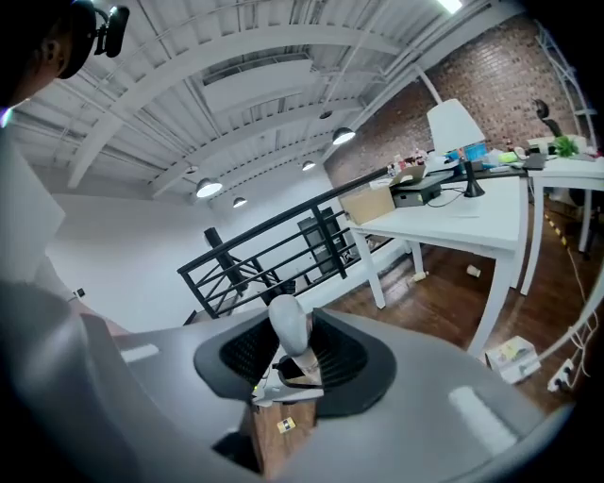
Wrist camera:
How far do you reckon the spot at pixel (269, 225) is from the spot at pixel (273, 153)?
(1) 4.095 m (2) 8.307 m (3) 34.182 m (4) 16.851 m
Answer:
1
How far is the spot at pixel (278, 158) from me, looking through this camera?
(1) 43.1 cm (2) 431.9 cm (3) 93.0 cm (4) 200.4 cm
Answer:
2
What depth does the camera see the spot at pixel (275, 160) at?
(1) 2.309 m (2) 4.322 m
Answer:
2
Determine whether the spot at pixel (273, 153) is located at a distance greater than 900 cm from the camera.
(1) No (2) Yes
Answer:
1
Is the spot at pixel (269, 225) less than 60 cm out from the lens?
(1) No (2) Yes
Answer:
1
